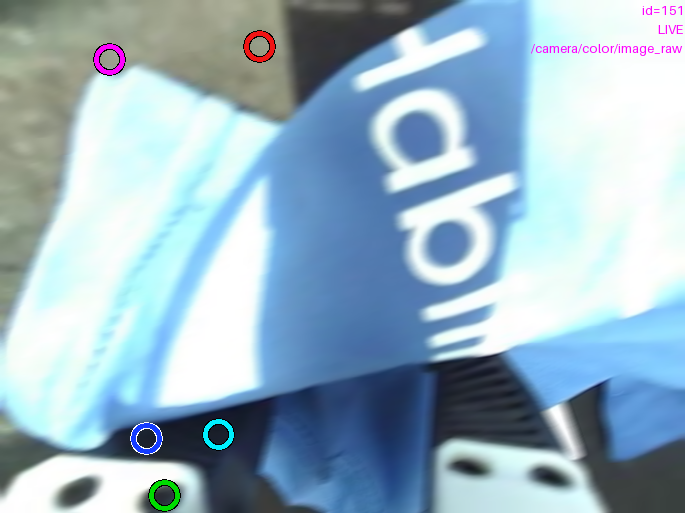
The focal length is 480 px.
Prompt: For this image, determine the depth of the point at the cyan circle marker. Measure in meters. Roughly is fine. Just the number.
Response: 0.09

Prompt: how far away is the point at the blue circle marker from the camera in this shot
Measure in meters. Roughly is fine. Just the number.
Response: 0.08

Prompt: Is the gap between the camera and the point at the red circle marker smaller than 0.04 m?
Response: No

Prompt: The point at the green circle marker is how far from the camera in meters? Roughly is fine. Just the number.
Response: 0.07

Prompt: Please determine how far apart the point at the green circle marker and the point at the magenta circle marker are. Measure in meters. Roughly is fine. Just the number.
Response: 0.08

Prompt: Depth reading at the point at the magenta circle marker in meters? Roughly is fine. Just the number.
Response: 0.09

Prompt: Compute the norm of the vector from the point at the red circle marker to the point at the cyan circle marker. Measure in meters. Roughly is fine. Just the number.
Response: 0.07

